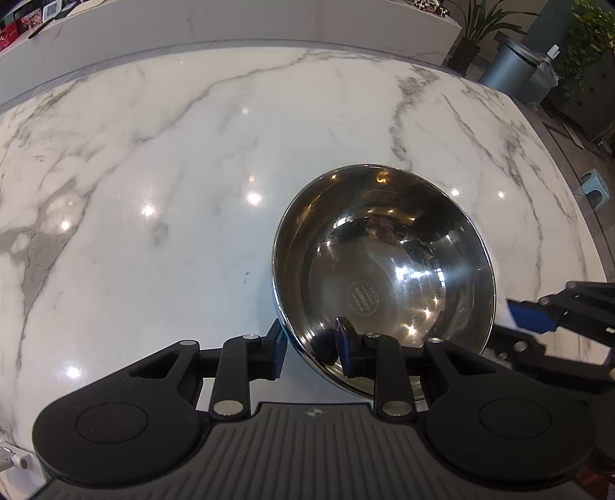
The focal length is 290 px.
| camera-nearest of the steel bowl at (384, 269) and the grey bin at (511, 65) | The steel bowl |
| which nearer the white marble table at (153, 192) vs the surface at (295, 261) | The surface at (295, 261) |
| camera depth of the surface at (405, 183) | 16.4 centimetres |
